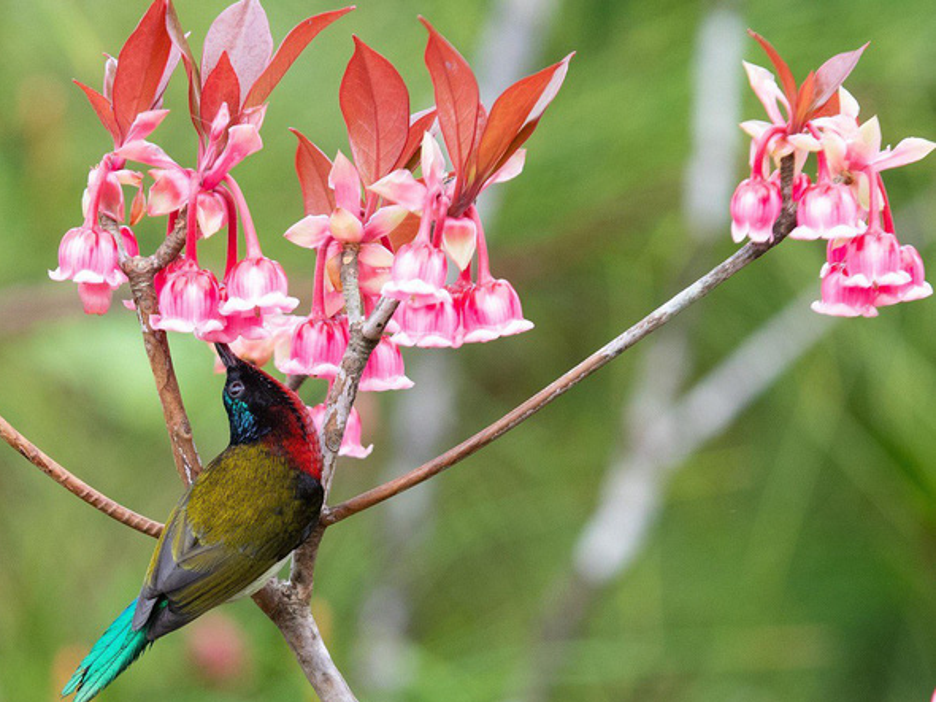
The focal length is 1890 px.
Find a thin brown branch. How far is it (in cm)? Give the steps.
Position in the image: (579, 369)
Opposite edges: (326, 524), (792, 216)
Apparent size = √((792 - 326)² + (524 - 216)²) = 559 px
Real size ≈ 13.8 cm
Distance from the camera = focal length × real size / apparent size = 1890 × 13.8 / 559 = 46.7 cm
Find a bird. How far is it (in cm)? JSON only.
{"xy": [221, 524], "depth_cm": 58.0}
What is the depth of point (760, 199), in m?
0.496
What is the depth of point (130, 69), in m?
0.470
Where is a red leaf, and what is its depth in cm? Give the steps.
Position in the image: (452, 97)
Opposite edges: (424, 18), (465, 169)
Apparent size = √((465 - 424)² + (169 - 18)²) = 156 px
Real size ≈ 3.8 cm
Distance from the camera = focal length × real size / apparent size = 1890 × 3.8 / 156 = 46.0 cm
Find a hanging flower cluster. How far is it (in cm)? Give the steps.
Position in the image: (833, 186)
Opposite edges: (754, 34), (878, 307)
Apparent size = √((878 - 754)² + (307 - 34)²) = 300 px
Real size ≈ 7.9 cm
Distance from the camera = focal length × real size / apparent size = 1890 × 7.9 / 300 = 49.8 cm
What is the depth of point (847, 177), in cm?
49.7
